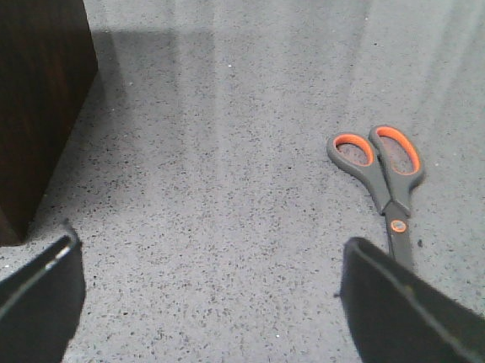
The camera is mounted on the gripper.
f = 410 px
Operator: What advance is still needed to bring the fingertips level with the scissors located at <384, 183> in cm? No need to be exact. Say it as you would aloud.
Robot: twenty-one centimetres
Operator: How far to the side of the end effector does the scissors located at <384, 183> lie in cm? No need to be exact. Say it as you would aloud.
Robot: fourteen centimetres to the right
